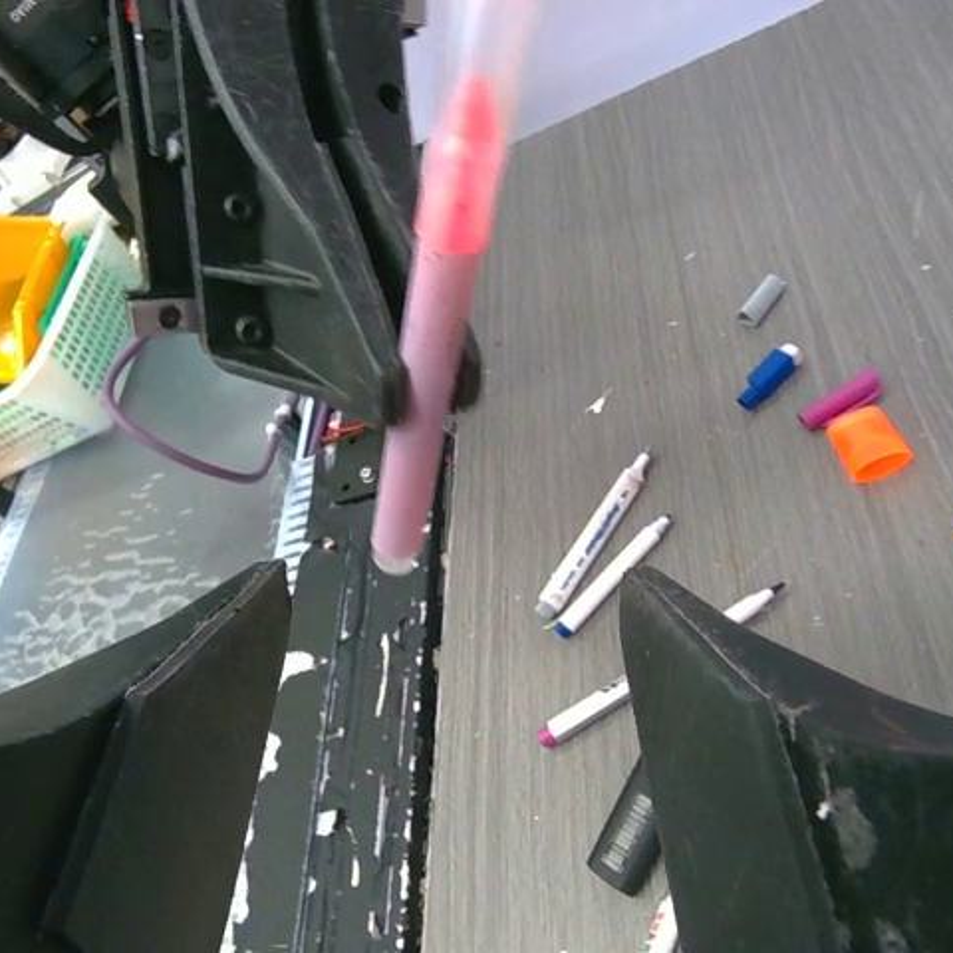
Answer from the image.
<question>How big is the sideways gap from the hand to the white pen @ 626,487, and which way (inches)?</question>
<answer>About 3.5 in to the right.</answer>
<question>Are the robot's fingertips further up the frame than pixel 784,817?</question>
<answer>Yep.</answer>
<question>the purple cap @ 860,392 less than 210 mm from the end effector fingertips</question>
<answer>Nope.</answer>
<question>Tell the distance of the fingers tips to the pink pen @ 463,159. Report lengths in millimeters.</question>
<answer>It measures 74 mm.</answer>
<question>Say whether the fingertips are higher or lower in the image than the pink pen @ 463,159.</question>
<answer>In the image, the fingertips appear lower than the pink pen @ 463,159.</answer>
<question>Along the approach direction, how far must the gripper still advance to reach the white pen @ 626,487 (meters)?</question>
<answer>Close to 0.189 m.</answer>
